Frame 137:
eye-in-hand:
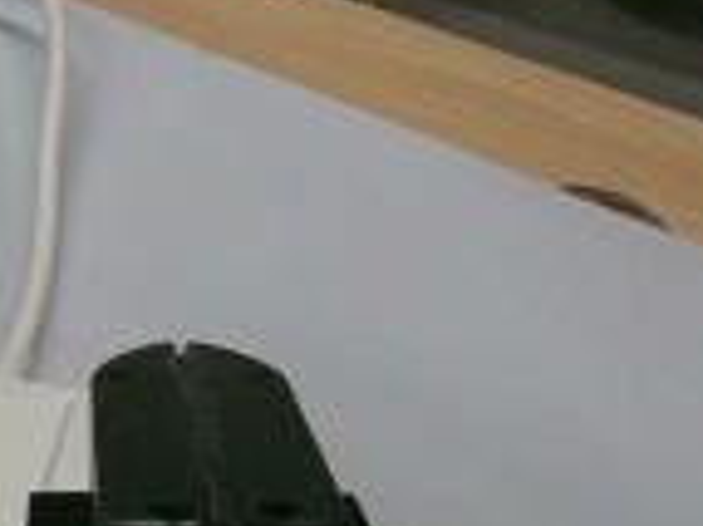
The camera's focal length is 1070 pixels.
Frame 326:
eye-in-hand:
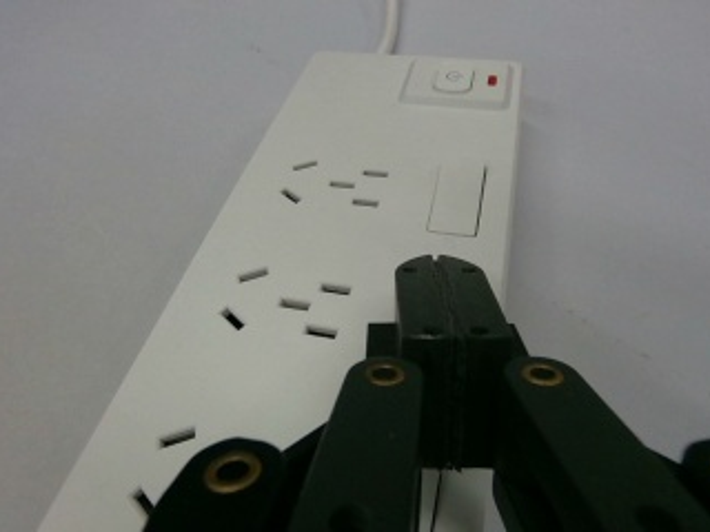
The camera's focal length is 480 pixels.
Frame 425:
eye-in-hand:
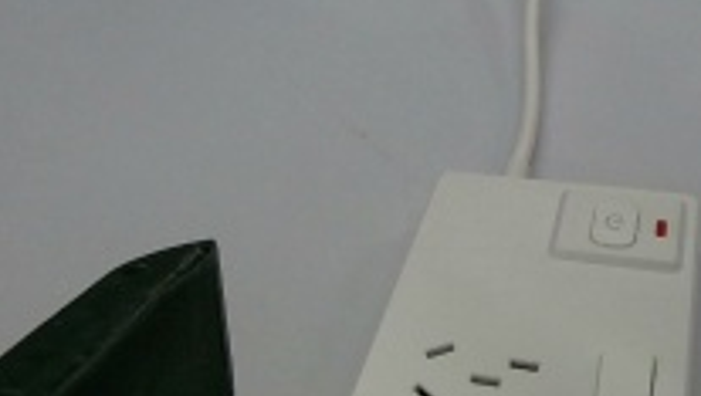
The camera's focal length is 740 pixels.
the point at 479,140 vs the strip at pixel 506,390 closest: The strip at pixel 506,390
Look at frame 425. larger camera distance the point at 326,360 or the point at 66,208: The point at 66,208
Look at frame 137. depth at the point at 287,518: 78 millimeters
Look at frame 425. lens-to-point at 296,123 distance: 324 millimeters
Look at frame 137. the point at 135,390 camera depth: 96 millimeters
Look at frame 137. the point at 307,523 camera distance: 77 millimeters
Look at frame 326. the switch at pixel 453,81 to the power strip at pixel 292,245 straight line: 88 millimeters
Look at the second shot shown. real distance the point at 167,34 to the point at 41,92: 71 millimeters
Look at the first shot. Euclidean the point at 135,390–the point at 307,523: 26 millimeters
